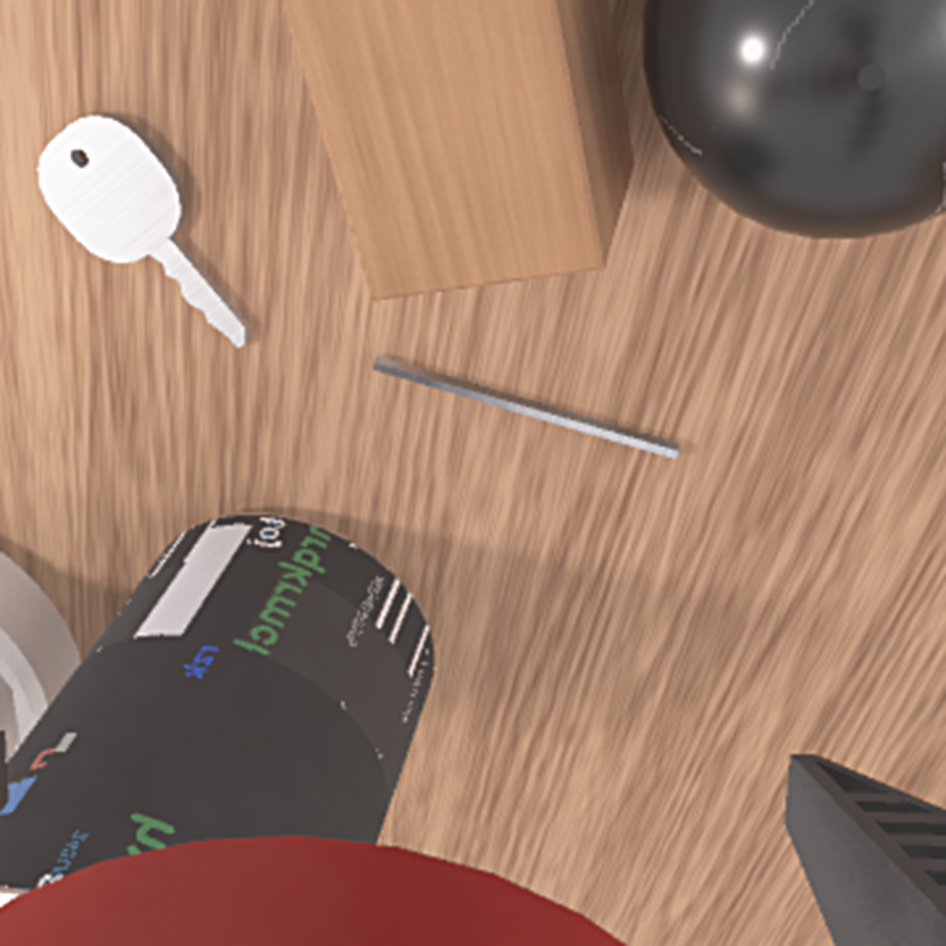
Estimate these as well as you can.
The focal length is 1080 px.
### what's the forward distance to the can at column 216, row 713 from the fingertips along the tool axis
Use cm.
Something like 5.4 cm.

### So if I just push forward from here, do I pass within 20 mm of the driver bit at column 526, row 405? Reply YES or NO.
NO

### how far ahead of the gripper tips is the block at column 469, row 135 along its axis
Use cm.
I'd say 1.8 cm.

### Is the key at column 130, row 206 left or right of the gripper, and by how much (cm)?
5.9 cm to the left.

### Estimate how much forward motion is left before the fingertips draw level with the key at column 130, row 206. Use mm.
Roughly 86 mm.

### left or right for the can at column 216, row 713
Hmm, left.

